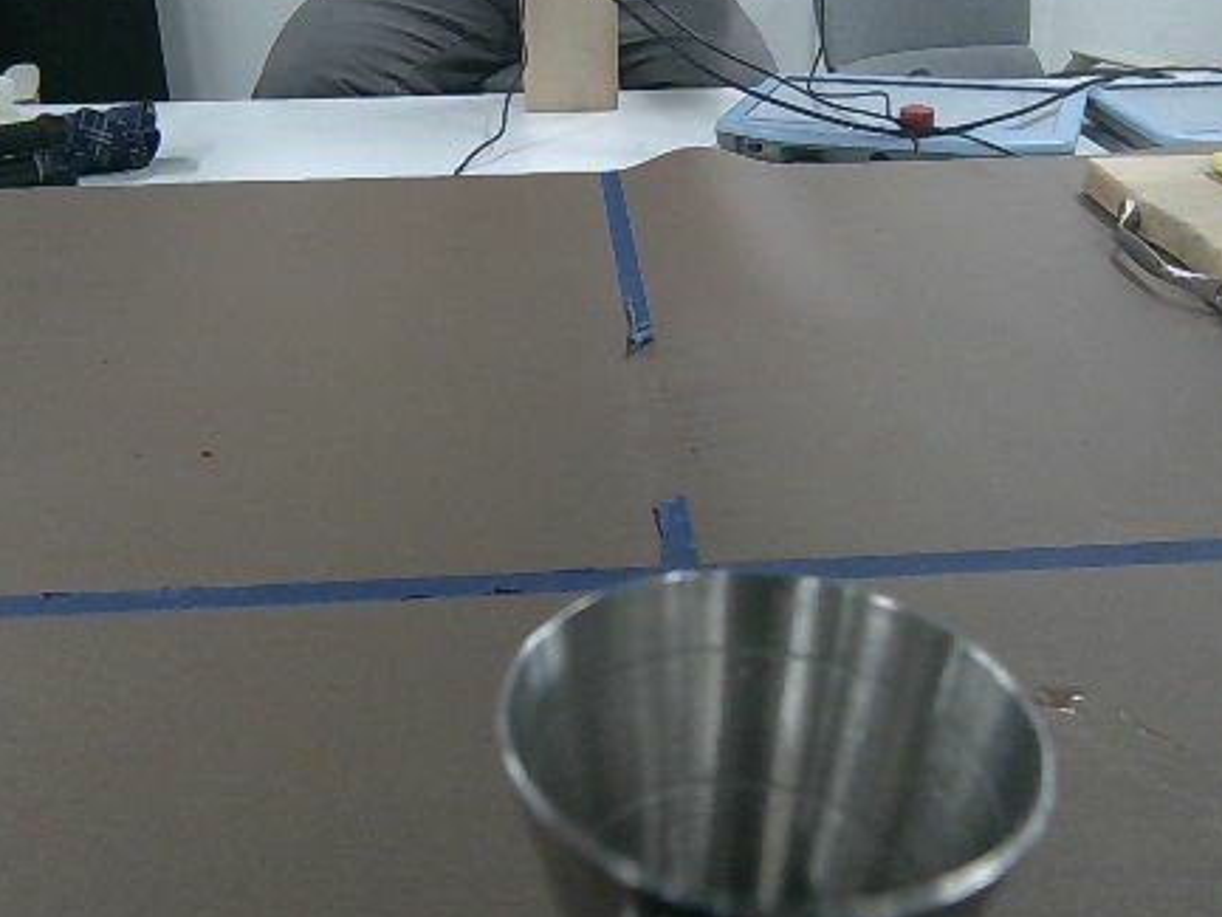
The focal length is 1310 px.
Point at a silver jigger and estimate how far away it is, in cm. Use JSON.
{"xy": [780, 780], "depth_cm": 13.1}
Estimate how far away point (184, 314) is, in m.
0.531
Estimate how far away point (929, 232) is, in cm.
61.0
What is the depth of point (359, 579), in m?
0.351
